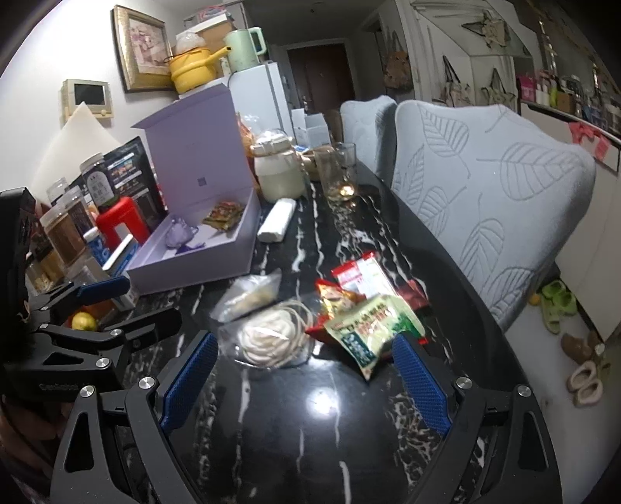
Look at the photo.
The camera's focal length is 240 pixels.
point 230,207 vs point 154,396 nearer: point 154,396
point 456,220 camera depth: 0.326 m
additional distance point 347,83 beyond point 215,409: 2.733 m
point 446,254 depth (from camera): 0.290 m
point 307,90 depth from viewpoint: 2.993 m
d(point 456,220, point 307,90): 3.760 m
